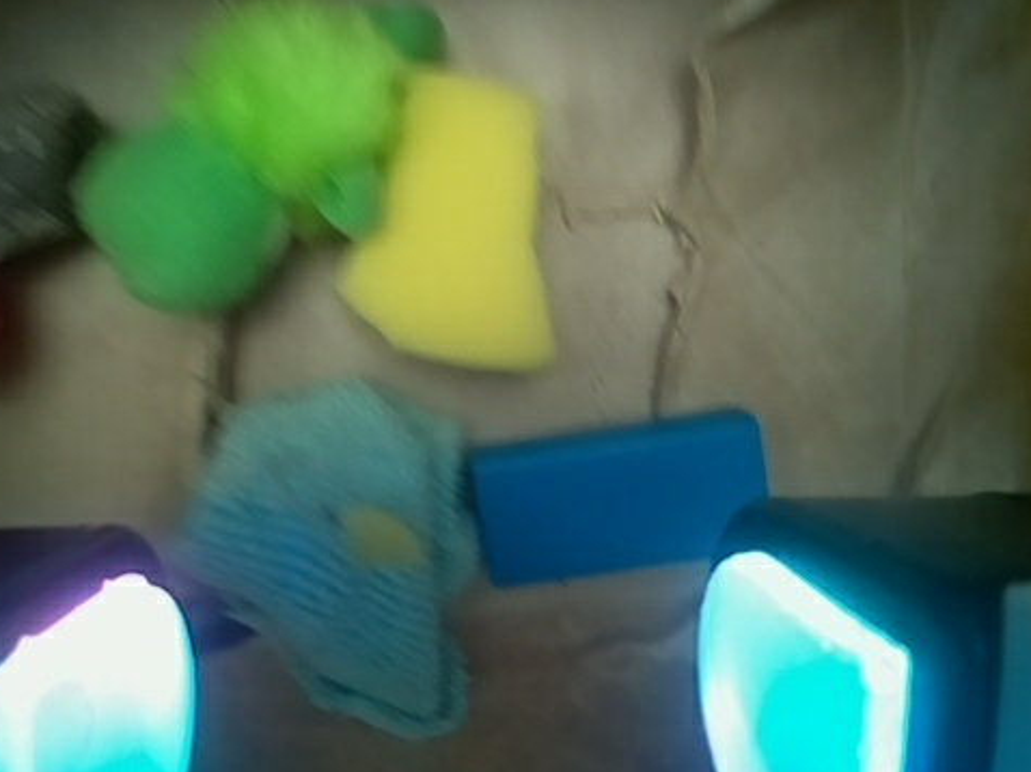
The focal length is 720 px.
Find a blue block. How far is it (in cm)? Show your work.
Pixel: (620, 497)
Edge pixels: (610, 431), (630, 569)
Apparent span = √((630 - 610)² + (569 - 431)²) = 139 px
True span ≈ 3.0 cm
Distance = focal length × true span / apparent span = 720 × 3.0 / 139 = 15.5 cm
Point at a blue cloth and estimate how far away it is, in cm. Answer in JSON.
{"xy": [337, 548], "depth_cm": 12.1}
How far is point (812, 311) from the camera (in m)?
0.160
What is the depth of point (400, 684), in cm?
12.7
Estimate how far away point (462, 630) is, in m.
0.160
